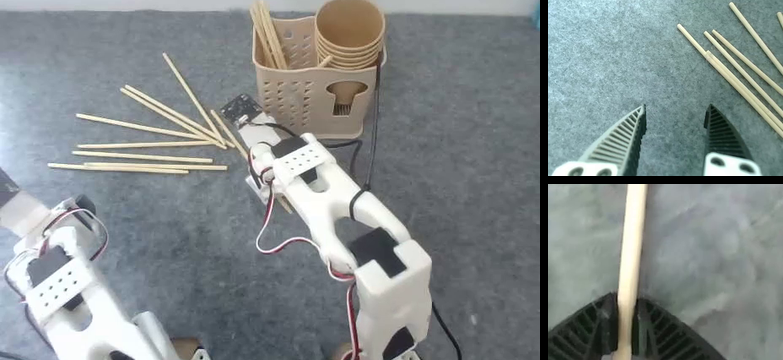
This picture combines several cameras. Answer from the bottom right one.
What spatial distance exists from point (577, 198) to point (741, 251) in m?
0.057

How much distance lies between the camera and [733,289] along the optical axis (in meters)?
0.130

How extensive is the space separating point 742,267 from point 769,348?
0.032 meters

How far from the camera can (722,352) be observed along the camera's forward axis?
0.447 ft

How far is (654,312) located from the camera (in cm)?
11.9

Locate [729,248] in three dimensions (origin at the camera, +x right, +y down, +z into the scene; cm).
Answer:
(2.2, -0.8, 12.7)

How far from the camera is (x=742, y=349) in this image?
0.136 meters

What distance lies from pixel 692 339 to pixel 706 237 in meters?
0.036

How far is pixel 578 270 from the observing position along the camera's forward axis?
0.405 ft

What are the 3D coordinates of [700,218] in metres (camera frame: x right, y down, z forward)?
(0.012, -0.018, 0.124)

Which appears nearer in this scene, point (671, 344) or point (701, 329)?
point (671, 344)

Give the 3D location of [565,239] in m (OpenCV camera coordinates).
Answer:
(-0.033, -0.011, 0.121)

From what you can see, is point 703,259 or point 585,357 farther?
point 703,259

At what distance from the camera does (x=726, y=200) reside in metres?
0.123

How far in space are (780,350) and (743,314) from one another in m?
0.020

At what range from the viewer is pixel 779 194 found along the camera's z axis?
12.4 centimetres

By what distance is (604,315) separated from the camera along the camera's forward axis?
111 millimetres

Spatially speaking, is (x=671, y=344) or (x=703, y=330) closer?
(x=671, y=344)

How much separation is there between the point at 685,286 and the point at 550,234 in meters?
0.048

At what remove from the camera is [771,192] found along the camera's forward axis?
0.124m
